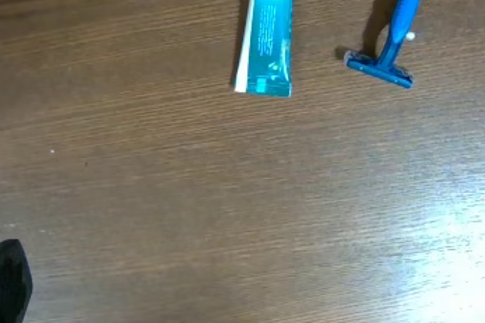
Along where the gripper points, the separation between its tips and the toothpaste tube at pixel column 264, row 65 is 18.4 cm.
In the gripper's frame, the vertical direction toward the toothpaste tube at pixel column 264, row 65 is down.
